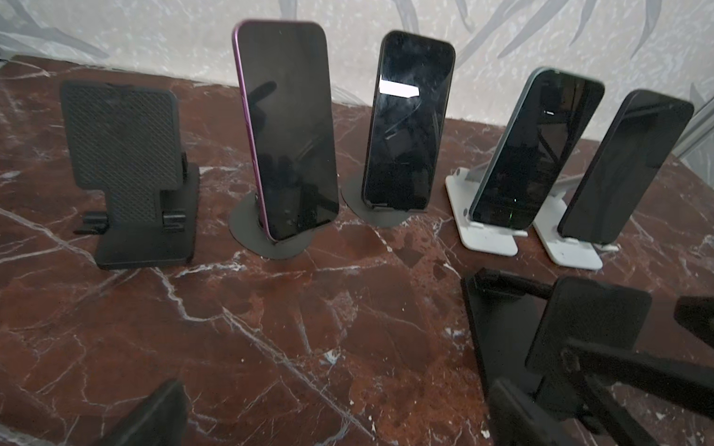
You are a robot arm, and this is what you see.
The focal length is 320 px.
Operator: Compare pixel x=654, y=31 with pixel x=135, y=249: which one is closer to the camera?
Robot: pixel x=135, y=249
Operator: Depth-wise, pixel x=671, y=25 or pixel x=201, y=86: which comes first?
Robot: pixel x=201, y=86
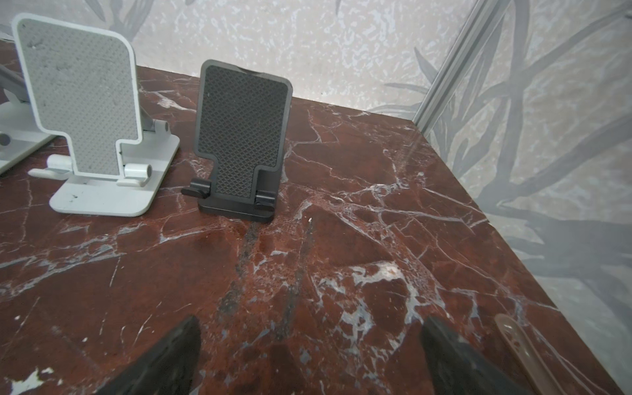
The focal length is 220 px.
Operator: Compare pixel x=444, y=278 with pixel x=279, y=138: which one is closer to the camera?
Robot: pixel x=279, y=138
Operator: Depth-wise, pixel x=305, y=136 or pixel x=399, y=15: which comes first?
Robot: pixel x=305, y=136
